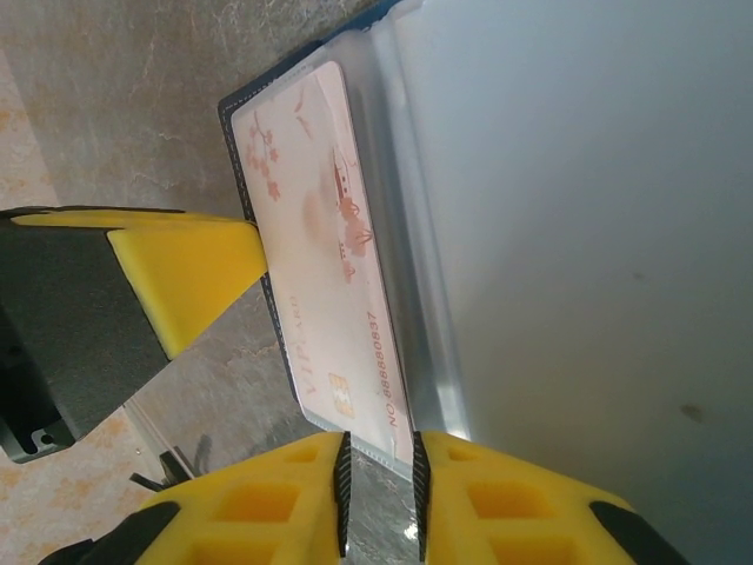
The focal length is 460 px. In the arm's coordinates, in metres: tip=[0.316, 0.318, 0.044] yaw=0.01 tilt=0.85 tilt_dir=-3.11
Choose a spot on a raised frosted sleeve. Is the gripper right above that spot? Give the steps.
Raised frosted sleeve: pixel (566, 236)
Going straight down, the gripper lands at: (457, 400)
Offset right in the picture ≈ 0.017 m
Offset up in the picture ≈ 0.046 m
Picture right, in the arm's axes = (cos(yaw), sin(yaw)) = (cos(0.01), sin(0.01)) = (1.000, 0.010)
Picture up, in the arm's axes = (-sin(yaw), cos(yaw)) = (-0.010, 1.000)
Move = offset right * picture right + offset up * picture up = 0.017 * (1.000, 0.010) + 0.046 * (-0.010, 1.000) = (0.017, 0.046) m
Target = tip + move = (0.316, 0.318) + (0.017, 0.046) = (0.333, 0.364) m
Length of the move = sqrt(0.017^2 + 0.046^2) = 0.049 m
Lined up (within 0.02 m)? 0.049 >= 0.02, so no
